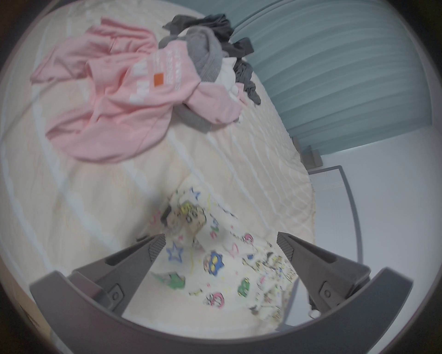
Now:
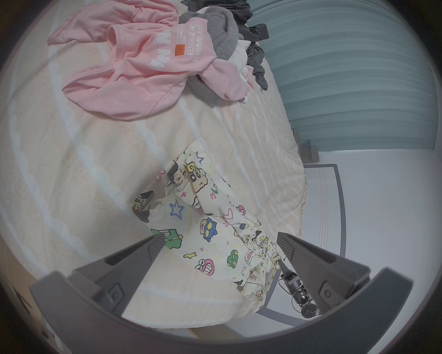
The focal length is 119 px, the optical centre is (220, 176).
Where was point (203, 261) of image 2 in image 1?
[211, 295]
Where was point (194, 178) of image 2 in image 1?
[190, 219]
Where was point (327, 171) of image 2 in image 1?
[332, 174]
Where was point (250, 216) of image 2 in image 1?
[258, 240]
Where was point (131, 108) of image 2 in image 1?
[115, 150]
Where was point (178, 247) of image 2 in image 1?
[182, 287]
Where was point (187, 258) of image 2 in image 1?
[193, 295]
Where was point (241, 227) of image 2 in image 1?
[249, 258]
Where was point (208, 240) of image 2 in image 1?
[215, 274]
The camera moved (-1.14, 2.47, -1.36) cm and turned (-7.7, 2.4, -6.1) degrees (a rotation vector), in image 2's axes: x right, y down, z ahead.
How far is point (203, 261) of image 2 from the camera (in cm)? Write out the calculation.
In image 1: (211, 295)
Lens distortion: too large to triangulate
Depth by eye: about 18.7 cm
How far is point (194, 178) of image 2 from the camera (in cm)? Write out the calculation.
In image 1: (190, 219)
Lens distortion: small
With the camera's turn undone = (190, 219) rotated by (7.7, -2.4, 6.1) degrees = (182, 199)
Shift in y = 199 - 178 = 21 px
Pixels from centre = 199 - 176 = 23 px
Depth = (focal length * move down - pixels from centre * move ahead) / shift = (119 * 2.47 - 23 * (-1.36)) / 21 = (293.93 - (-31.28)) / 21 = 325.21 / 21 = 15.5 cm
